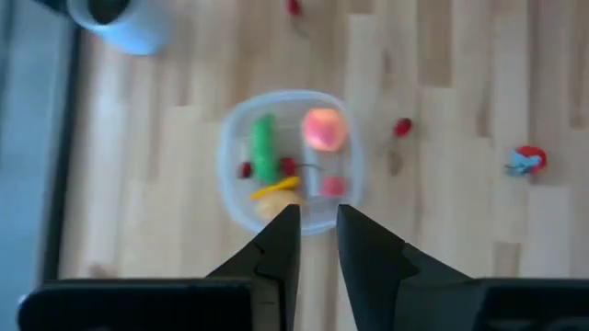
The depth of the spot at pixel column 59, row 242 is 0.432 meters.
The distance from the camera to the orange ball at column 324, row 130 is 0.341 meters.
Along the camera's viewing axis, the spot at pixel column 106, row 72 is 0.441 meters out.
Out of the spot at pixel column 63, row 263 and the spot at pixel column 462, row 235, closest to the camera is the spot at pixel column 462, row 235.
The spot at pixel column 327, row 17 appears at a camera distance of 0.398 meters.
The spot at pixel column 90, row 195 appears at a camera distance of 0.431 meters.
